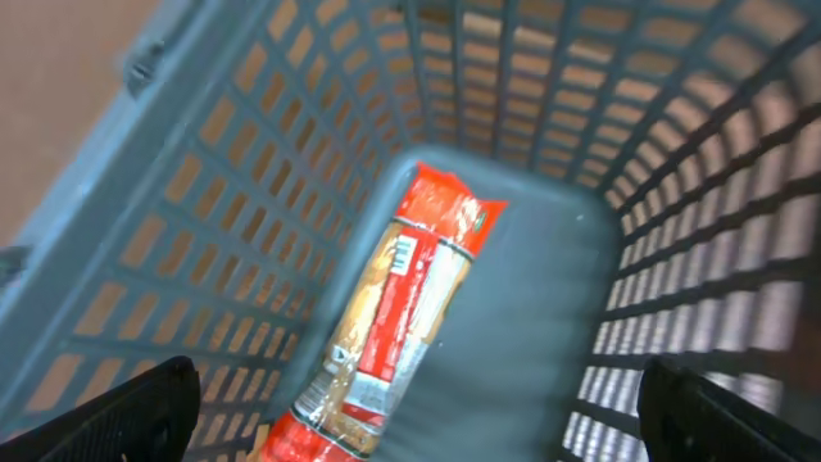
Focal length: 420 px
Operator: Identify the packet and give its position relative to the camera as x, y, z in cm, using the axes x right, y up, z forward.
Robot: [-6.6, -15.6, 32.8]
